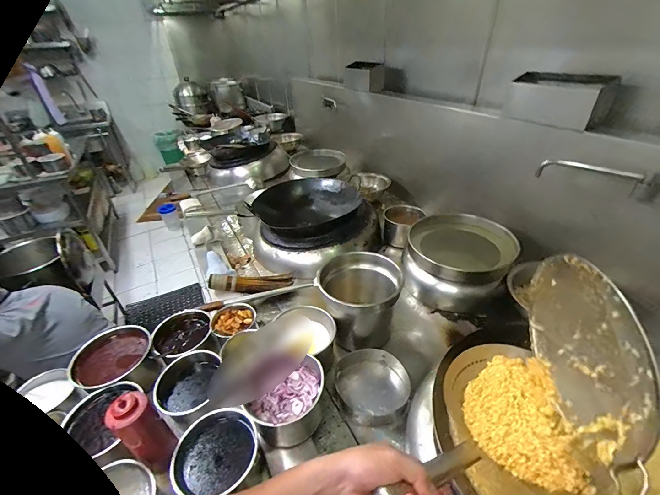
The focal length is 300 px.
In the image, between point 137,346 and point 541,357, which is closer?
point 541,357

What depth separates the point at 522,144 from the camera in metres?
1.041

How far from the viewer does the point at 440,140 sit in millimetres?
1957

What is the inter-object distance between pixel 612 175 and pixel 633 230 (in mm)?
160

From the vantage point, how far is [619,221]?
84.8 cm

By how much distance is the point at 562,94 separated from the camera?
0.888 m

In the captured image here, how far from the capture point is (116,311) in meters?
2.249

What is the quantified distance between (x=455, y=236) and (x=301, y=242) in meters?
0.565

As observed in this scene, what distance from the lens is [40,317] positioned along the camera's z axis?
1102mm

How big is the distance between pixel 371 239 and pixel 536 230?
580 millimetres

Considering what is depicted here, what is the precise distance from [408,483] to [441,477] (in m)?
0.070

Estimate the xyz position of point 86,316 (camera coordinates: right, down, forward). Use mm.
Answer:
(-1044, 296, 1308)

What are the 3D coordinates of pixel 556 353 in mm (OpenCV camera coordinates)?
(355, 167, 478)

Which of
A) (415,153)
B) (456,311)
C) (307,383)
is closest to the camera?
(307,383)

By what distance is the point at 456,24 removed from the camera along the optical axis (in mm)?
1517

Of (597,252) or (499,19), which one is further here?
(499,19)

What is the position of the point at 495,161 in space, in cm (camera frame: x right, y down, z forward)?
(62.9, -32.7, 115.6)

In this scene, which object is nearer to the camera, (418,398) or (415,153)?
(418,398)

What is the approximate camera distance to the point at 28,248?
71.06 inches

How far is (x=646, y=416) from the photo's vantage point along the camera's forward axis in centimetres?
30.6

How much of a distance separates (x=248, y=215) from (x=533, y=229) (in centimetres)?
122.5

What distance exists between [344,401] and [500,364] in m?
0.410

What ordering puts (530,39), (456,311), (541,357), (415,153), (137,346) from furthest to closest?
(415,153), (530,39), (456,311), (137,346), (541,357)
